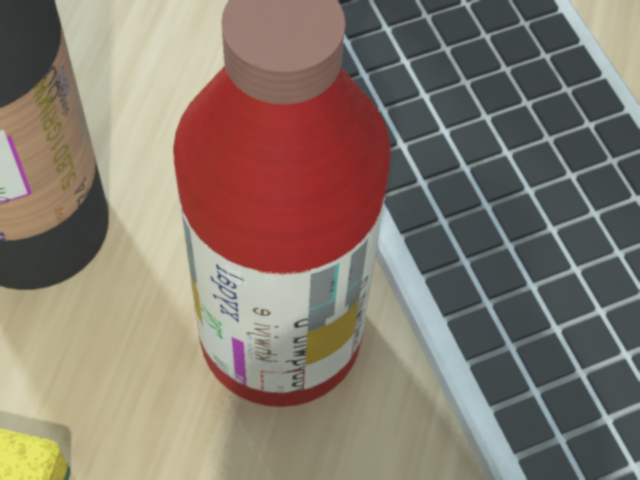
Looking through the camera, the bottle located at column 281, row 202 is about 11.8 inches away.
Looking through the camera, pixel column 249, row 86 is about 10.9 inches away.
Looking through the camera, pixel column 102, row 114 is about 18.8 inches away.
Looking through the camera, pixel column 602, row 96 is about 18.5 inches away.
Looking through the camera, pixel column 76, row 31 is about 19.6 inches away.
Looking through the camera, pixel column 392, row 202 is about 17.4 inches away.
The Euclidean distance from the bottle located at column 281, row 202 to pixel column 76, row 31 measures 9.3 inches.
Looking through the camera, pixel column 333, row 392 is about 16.6 inches away.
